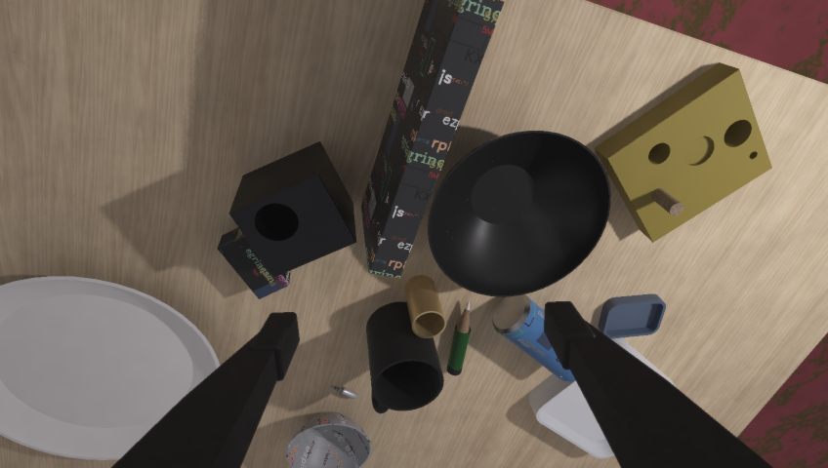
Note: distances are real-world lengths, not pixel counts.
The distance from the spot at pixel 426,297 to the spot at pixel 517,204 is 0.138 metres.
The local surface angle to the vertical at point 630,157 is 90°.
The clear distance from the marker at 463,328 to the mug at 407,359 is 0.030 metres.
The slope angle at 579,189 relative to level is 46°.
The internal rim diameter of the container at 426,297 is 0.032 metres.
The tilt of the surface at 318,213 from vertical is 90°.
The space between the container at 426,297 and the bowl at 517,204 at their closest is 0.034 metres.
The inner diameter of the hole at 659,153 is 0.022 metres.
